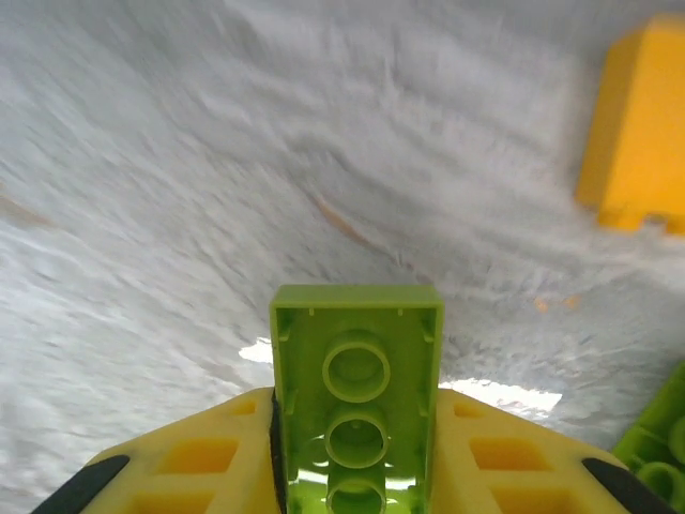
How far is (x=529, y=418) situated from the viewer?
0.386 ft

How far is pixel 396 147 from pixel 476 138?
0.065 feet

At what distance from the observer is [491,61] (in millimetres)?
100

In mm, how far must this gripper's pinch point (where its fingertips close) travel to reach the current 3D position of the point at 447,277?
43

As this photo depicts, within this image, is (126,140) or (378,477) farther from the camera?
(126,140)

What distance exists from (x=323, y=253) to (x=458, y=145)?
44 mm

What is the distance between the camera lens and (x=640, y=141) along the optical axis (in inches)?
3.43

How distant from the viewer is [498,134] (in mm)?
104

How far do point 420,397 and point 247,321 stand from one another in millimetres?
57

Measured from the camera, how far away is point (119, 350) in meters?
0.12

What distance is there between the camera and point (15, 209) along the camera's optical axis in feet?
0.39

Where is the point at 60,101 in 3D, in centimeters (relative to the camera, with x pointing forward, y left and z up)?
(11.2, 7.7, 4.2)

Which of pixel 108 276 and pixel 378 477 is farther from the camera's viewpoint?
pixel 108 276

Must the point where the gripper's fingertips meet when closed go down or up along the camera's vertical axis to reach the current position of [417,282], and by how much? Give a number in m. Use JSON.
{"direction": "up", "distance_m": 0.028}

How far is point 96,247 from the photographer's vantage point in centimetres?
11.9

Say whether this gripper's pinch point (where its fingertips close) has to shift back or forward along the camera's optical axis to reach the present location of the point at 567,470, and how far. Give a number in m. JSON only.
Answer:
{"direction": "back", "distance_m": 0.034}

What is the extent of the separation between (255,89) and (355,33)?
2.9cm

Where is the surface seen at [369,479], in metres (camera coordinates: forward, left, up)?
(0.085, -0.005, -0.045)

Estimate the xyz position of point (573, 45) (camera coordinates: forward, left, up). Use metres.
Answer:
(0.098, -0.053, 0.050)

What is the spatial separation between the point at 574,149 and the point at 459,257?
0.04 m

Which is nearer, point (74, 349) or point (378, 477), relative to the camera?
point (378, 477)

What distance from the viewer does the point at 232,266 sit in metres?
0.12

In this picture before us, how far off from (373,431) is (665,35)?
99 mm

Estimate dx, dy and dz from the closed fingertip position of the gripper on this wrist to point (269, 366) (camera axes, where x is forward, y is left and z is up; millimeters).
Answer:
(29, 24, 3)

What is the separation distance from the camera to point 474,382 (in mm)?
117
